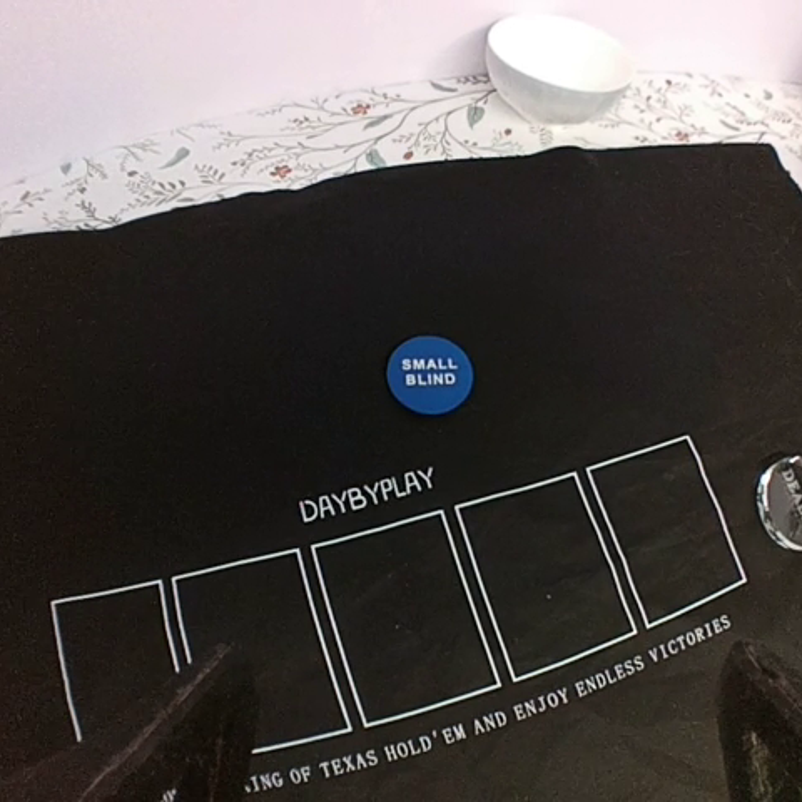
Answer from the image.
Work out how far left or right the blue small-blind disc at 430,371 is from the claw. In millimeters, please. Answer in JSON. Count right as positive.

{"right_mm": -34}

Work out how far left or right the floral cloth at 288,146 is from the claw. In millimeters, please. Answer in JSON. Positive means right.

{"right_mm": -153}

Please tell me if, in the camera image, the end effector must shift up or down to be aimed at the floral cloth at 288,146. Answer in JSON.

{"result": "up"}

